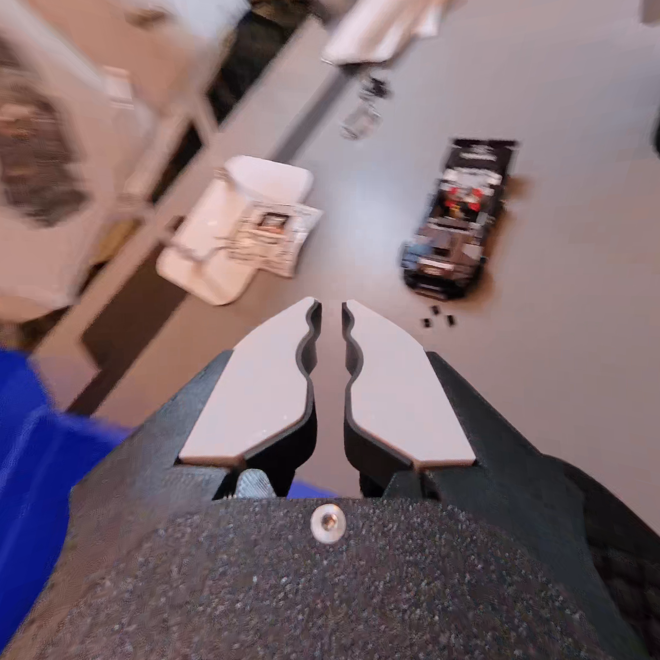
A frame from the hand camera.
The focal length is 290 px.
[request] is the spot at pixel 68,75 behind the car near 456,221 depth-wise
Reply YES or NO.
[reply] NO.
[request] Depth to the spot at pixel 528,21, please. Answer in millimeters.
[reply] 355 mm.
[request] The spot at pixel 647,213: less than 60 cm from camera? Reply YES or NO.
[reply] YES.
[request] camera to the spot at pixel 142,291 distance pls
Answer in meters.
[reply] 0.441 m.
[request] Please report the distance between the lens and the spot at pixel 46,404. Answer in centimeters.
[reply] 41.2 cm.
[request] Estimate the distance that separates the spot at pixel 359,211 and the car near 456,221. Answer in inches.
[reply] 4.8 in.
